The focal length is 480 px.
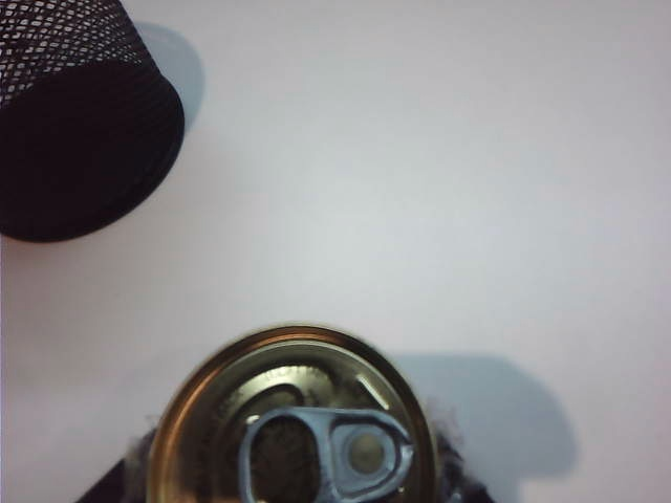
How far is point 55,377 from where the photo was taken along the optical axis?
14.4cm

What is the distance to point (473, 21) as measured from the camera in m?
0.18

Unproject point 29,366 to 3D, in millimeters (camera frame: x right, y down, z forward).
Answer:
(-96, 36, 147)

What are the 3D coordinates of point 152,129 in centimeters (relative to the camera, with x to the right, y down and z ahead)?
(-6.8, -4.4, 17.3)

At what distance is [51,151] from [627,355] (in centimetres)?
18.7

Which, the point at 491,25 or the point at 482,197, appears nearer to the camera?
the point at 482,197

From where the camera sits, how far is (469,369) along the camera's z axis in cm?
12.9

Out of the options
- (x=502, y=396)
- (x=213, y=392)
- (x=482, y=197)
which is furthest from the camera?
(x=482, y=197)

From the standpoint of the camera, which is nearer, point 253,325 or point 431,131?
point 253,325

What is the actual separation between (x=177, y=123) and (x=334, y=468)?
14.1 cm

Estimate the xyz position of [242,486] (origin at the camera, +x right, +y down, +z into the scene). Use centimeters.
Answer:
(-1.8, 4.3, 8.7)

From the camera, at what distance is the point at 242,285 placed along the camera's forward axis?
0.15 m

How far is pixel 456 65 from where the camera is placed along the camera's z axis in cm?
17.7

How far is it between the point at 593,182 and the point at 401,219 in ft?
0.20

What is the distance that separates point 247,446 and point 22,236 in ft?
0.42

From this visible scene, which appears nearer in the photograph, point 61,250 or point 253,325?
point 253,325

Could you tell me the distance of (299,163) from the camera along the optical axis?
0.547ft

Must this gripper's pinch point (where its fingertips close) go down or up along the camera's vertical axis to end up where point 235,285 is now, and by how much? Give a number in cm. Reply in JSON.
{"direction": "up", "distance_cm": 2.6}

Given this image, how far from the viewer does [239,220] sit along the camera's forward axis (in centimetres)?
16.0

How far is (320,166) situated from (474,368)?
0.08m

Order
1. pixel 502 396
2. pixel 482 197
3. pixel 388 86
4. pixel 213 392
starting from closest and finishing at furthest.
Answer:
pixel 213 392, pixel 502 396, pixel 482 197, pixel 388 86

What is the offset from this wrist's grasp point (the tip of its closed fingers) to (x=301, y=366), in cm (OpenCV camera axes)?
(0.1, -1.3, 0.2)

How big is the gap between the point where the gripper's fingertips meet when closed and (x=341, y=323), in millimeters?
47

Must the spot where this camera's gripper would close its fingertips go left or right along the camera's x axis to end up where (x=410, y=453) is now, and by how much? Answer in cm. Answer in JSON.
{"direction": "right", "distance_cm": 2.2}

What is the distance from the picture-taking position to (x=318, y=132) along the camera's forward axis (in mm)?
172

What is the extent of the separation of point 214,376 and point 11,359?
94mm

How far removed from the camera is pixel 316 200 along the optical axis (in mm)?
159
